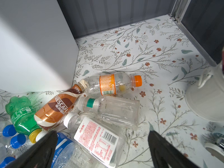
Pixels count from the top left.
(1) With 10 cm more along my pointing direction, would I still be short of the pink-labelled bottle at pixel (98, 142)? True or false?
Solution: False
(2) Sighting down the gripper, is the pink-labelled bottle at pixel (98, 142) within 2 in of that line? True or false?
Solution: False
